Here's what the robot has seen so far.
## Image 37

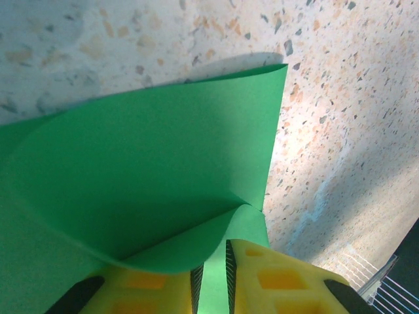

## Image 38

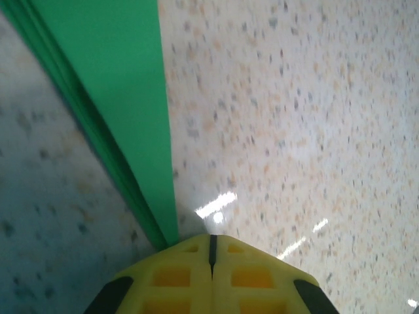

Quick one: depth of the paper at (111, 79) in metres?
0.070
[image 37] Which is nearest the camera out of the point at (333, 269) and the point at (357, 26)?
point at (357, 26)
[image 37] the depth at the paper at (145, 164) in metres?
0.063
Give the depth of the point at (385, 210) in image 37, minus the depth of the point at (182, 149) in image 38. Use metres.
0.169
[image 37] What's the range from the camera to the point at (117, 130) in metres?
0.054
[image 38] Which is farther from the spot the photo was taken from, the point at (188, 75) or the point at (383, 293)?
point at (383, 293)
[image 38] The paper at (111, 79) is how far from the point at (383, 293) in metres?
0.212
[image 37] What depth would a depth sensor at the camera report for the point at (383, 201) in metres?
0.232
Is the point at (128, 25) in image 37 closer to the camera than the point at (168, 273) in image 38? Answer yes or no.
Yes
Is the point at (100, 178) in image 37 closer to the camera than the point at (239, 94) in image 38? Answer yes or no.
Yes
